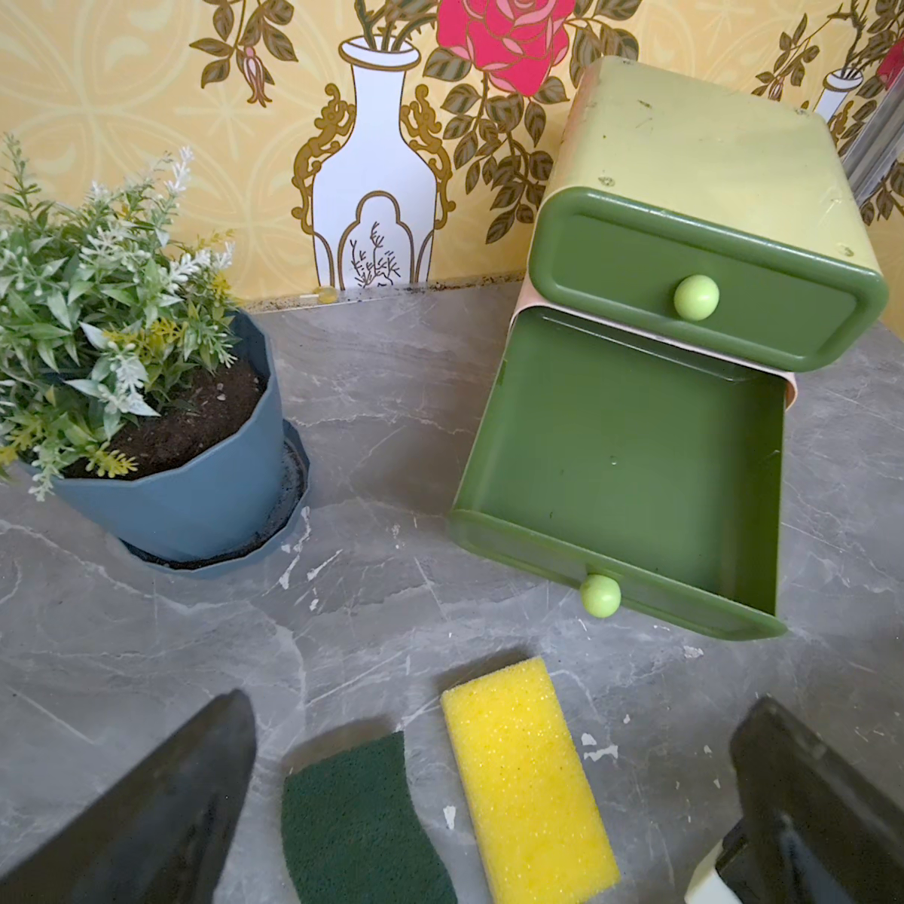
> Taking the top-left corner as the origin, which would have the maximum y pixel coordinate, the round light green knob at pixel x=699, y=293 or the sponge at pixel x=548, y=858?
The sponge.
> If the arm is centered on the round light green knob and needs to be centered on the sponge, does it move right or left in the camera view?
Left.
> In this frame rotated by 180 degrees, is the sponge to the left or right of the round light green knob?
Right.
> To put the bottom drawer at pixel x=624, y=472 dead centre, is aiming the camera a bit more to the right the correct fix?
Yes.
> If the items were listed from top to bottom as they appear in the image, would the sponge come after the round light green knob?
Yes.
